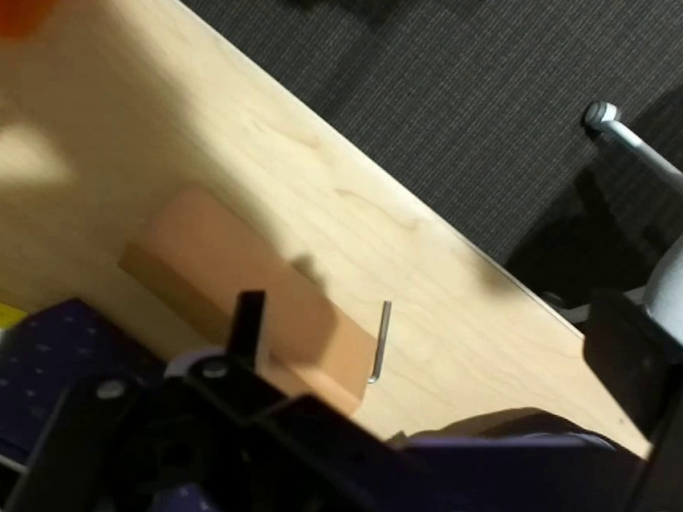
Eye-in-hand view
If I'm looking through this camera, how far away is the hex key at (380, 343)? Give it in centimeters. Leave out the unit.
39.4
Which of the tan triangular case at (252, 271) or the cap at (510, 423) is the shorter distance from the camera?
tan triangular case
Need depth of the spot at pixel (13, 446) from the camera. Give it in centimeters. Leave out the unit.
26.8
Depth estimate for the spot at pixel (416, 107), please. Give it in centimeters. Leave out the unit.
111.8
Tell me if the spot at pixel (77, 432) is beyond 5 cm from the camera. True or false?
True
